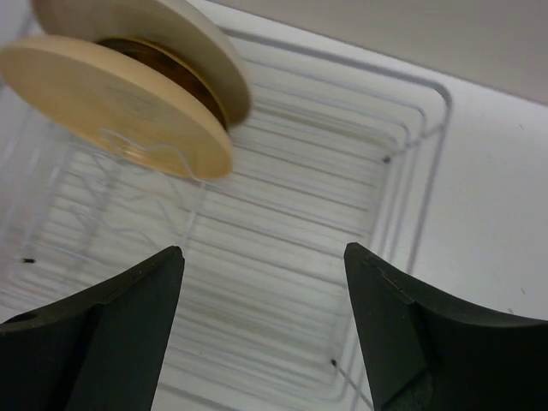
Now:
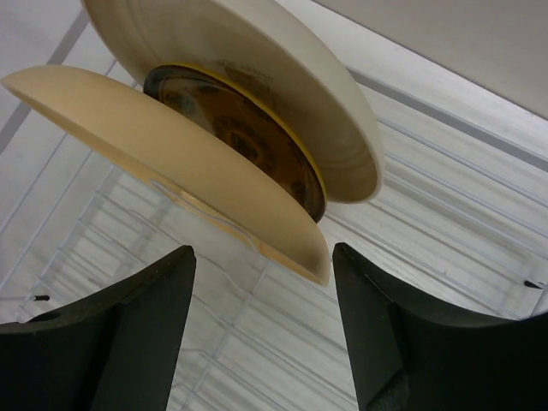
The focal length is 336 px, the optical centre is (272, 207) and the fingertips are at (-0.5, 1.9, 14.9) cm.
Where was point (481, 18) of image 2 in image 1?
out of view
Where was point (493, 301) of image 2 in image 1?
[367, 178]
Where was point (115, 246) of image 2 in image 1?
[81, 207]
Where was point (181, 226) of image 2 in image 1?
[133, 180]
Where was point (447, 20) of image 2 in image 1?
out of view
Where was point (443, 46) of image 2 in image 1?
[277, 3]
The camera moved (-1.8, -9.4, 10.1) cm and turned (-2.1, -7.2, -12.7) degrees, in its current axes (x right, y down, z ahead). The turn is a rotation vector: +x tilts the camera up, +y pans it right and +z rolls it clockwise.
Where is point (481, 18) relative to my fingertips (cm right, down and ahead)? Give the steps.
In image 1: out of view, so can't triangulate
Depth by eye ≈ 25.4 cm
Right of the camera ≈ 16.3 cm
Down from the camera ≈ -14.6 cm
From the fingertips = (right, down, depth) − fingertips = (16.3, -14.6, 25.4) − (-0.5, 1.9, 14.9) = (16.8, -16.5, 10.5) cm
Is that point where the fingertips would close? no
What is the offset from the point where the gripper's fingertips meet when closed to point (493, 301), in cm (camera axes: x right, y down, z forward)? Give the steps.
In image 1: (367, 178)
Lens distortion: small
Corrected for the turn = (367, 178) rotated by (2.1, 7.2, 12.7) degrees = (420, 192)
Parallax in y = 192 − 301 = -109 px
Pixels from centre = 192 − 207 = -15 px
Depth = (focal length × move down − pixels from centre × move ahead) / parallax = (336 × (-9.4) − (-15) × 10.1) / (-109) = (-3158.4 − (-151.5)) / (-109) = -3006.9 / (-109) = 27.6 cm
Right of the camera ≈ 18.7 cm
Down from the camera ≈ 8.0 cm
From the fingertips = (right, down, depth) − fingertips = (18.7, 8.0, 27.6) − (-0.5, 1.9, 14.9) = (19.2, 6.1, 12.7) cm
Is that point where the fingertips would close? no
